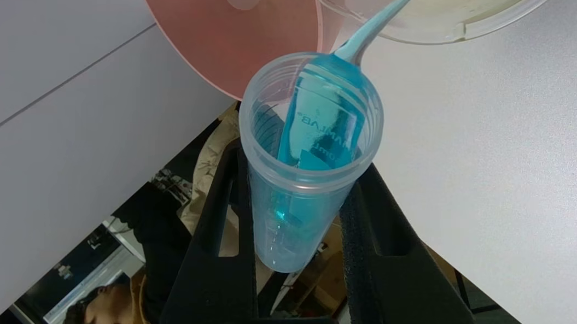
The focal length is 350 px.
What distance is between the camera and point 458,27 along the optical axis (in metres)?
0.101

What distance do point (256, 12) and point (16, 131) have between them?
262 millimetres

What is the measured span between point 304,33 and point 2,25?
224 mm

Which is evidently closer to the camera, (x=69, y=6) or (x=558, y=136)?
(x=558, y=136)

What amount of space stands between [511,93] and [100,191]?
56.0 cm

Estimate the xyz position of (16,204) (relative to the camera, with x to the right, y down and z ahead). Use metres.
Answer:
(-0.323, 0.050, 0.395)

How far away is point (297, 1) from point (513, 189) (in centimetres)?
20.5

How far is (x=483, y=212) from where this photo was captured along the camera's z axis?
0.980 feet

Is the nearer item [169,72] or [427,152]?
[427,152]

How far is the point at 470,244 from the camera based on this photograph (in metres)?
0.337

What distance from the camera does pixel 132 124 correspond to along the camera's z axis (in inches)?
19.94

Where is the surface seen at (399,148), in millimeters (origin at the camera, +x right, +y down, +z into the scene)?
(95, -12, 311)

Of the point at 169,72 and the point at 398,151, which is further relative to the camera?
the point at 169,72

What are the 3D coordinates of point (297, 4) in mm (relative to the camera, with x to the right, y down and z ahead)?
(6, -111, 247)

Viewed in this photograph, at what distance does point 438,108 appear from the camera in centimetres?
25.8

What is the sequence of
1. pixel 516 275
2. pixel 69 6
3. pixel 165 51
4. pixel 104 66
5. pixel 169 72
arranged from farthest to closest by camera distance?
pixel 169 72 > pixel 165 51 > pixel 104 66 > pixel 516 275 > pixel 69 6

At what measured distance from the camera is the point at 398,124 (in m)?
0.292

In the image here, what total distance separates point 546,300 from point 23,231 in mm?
592

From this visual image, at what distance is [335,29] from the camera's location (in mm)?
183

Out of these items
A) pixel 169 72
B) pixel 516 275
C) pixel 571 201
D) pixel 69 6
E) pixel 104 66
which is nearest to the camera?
pixel 571 201

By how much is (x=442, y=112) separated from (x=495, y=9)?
17.4cm

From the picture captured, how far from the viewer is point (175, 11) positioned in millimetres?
249

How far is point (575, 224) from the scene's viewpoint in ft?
0.830
